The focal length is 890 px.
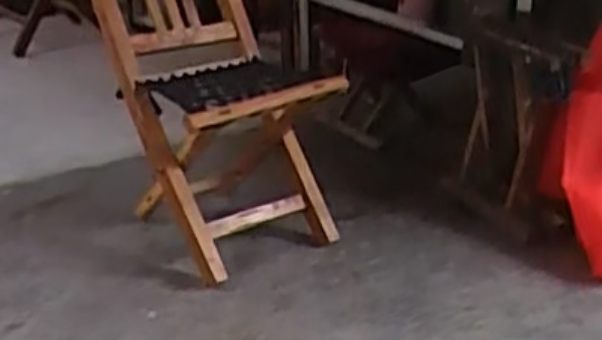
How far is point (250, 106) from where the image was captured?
1.448 metres

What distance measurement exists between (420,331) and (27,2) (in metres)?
1.841

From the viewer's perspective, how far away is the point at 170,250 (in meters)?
1.604

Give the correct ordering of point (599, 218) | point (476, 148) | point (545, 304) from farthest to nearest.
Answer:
point (476, 148)
point (599, 218)
point (545, 304)

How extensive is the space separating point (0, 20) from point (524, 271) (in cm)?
189.1

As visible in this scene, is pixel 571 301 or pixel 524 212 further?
pixel 524 212

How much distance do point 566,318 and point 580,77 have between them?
1.522 ft

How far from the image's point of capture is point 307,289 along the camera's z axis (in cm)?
151.0

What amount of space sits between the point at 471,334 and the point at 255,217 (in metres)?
0.454

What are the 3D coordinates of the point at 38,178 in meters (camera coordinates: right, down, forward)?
(-0.569, 0.019, 1.968)

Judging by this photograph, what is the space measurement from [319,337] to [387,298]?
0.171 meters

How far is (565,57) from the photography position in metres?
1.609

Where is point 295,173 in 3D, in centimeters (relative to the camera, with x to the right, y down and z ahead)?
(-0.9, 0.7, 162.6)

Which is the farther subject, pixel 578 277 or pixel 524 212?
pixel 524 212

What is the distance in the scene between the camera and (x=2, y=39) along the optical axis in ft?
9.262

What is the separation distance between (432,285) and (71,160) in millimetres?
903

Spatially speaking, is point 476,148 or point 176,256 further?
point 476,148

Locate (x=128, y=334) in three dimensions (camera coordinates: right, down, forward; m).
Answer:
(-0.262, 0.251, 1.363)

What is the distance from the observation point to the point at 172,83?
158.2 centimetres

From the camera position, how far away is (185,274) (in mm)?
1529

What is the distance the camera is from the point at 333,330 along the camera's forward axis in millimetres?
1412

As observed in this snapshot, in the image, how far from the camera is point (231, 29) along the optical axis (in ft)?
5.482

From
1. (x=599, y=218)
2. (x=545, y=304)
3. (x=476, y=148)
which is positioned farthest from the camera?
(x=476, y=148)
